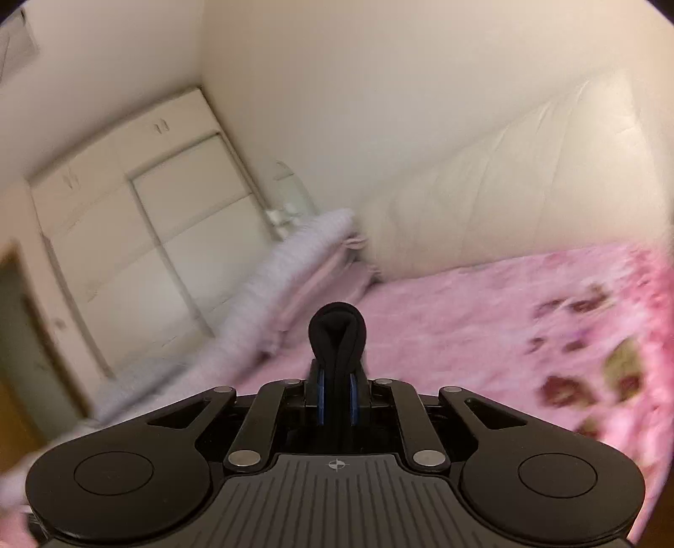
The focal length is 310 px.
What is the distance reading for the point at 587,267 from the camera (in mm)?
302

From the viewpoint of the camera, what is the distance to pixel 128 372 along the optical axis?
0.901m

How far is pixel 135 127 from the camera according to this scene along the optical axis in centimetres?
183.7

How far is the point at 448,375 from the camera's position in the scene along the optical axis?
13.36 inches

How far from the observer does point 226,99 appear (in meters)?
1.654

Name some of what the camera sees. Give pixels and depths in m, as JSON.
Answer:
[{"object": "bedspread", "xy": [485, 321], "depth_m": 0.379}, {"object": "cream wardrobe", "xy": [139, 219], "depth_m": 1.903}, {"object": "black garment", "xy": [337, 333], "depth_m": 0.117}, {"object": "headboard", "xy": [506, 181], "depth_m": 0.469}]

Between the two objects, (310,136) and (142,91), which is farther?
(142,91)

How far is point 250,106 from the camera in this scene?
1466mm

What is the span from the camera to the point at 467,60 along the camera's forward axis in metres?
0.516

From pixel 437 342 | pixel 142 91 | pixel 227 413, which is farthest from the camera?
pixel 142 91

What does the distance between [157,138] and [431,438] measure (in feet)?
8.611

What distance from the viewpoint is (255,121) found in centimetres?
152.1

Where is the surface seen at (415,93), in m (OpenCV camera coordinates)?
(0.207, -0.528, 0.694)

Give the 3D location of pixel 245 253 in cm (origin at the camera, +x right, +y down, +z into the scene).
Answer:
(-65.5, -28.7, 215.8)

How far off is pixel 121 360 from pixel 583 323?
8.118 ft

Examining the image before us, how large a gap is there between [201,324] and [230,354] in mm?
1416

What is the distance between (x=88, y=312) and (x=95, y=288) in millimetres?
187

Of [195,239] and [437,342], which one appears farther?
[195,239]
